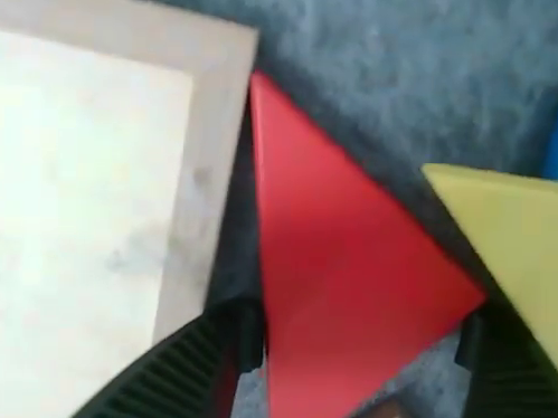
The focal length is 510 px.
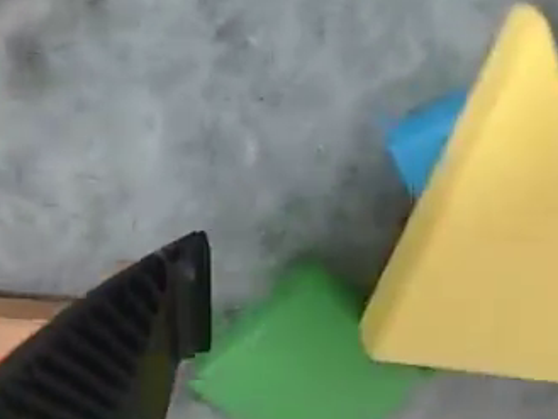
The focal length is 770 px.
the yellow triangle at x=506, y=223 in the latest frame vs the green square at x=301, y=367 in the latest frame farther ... The green square
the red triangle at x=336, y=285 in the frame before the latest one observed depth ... 0.108 metres
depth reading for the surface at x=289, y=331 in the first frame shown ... 0.113 metres
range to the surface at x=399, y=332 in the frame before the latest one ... 0.112 metres
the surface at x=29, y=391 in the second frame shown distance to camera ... 0.092 metres
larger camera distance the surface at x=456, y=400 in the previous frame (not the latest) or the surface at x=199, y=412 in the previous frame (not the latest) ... The surface at x=456, y=400 in the previous frame (not the latest)
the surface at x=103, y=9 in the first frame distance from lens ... 0.087 metres
